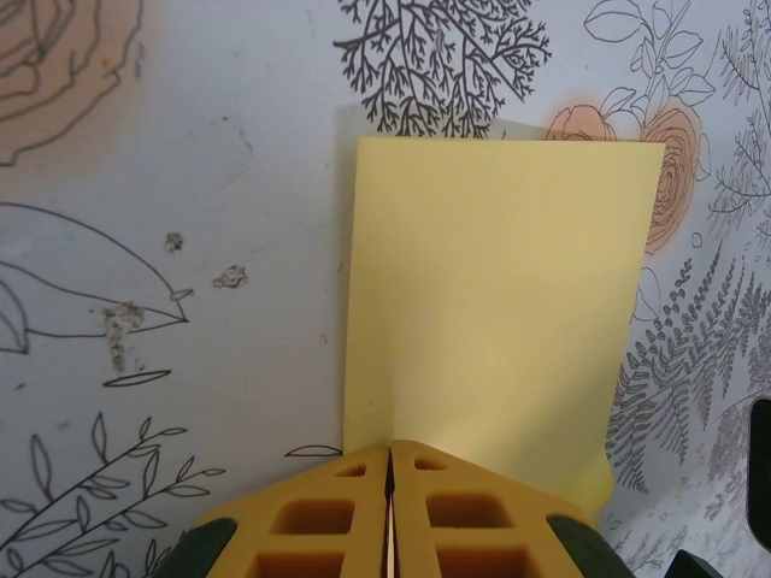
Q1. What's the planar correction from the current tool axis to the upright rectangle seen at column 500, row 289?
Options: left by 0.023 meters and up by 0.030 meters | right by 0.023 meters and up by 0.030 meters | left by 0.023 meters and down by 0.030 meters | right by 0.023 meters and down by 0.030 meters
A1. right by 0.023 meters and up by 0.030 meters

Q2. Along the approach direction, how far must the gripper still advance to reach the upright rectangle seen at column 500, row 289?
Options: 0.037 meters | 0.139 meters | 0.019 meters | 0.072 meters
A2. 0.019 meters

